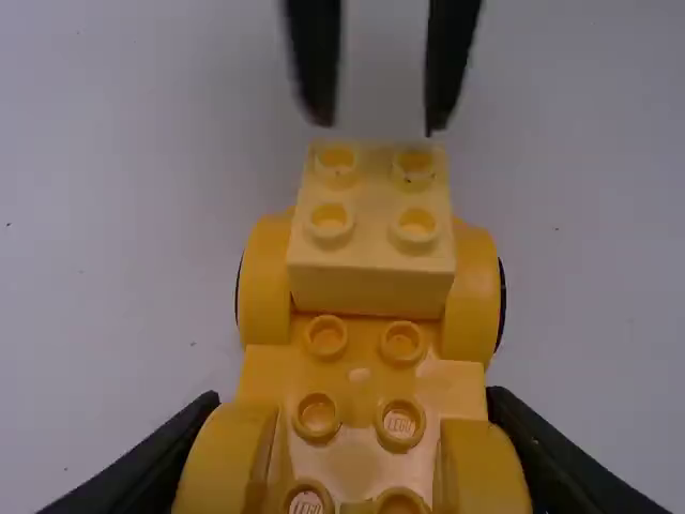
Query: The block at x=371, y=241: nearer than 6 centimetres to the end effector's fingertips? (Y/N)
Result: Y.
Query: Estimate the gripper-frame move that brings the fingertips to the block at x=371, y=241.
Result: 0.3 centimetres right; 4.0 centimetres up; 0.5 centimetres forward.
